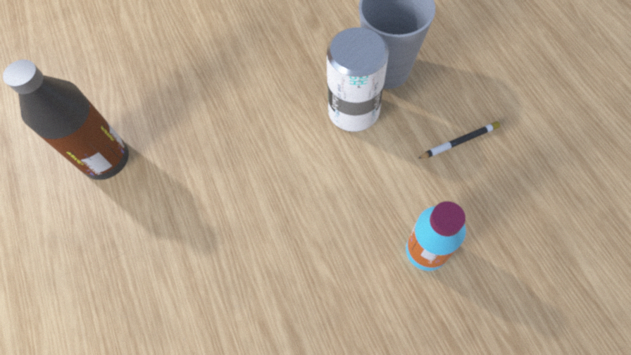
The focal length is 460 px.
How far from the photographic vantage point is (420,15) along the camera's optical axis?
556 mm

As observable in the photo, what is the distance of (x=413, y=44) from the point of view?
0.528 metres

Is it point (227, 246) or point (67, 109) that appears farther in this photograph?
point (227, 246)

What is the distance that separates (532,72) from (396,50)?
21.5 cm

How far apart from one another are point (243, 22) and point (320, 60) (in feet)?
0.434

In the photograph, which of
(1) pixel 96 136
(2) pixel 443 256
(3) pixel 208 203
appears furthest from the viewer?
(3) pixel 208 203

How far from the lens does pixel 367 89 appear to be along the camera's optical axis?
50.6 centimetres

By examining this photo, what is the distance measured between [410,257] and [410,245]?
0.068 ft

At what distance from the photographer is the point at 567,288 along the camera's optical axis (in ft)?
1.637

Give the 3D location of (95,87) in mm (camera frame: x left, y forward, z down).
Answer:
(301, 635, -123)

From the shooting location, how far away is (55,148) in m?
0.505

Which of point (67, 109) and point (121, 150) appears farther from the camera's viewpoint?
point (121, 150)

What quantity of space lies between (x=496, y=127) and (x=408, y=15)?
17.6 centimetres

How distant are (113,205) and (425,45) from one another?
45.9cm

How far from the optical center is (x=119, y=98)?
2.055 ft

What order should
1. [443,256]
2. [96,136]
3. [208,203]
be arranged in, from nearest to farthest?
1. [443,256]
2. [96,136]
3. [208,203]

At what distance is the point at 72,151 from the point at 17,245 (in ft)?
0.468

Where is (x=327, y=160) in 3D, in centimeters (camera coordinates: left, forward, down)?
(-1.5, 57.5, -2.1)

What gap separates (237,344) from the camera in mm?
489

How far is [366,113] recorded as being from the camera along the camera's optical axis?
55.0 centimetres

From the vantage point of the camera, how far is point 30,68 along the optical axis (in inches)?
17.01

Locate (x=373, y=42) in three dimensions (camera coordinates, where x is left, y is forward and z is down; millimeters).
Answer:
(-62, 494, -144)
